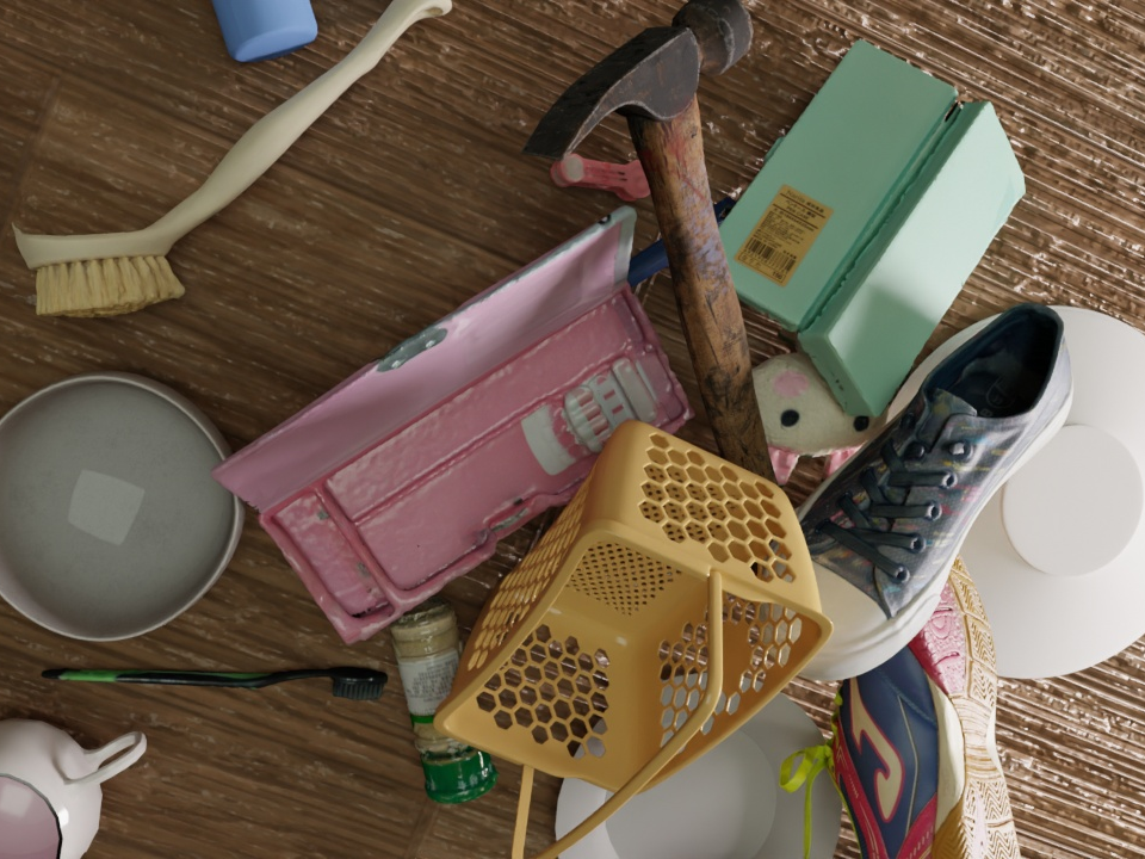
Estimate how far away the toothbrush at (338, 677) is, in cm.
60.7
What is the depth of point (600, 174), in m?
0.601
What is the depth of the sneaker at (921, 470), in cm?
56.4
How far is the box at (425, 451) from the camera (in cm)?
56.6
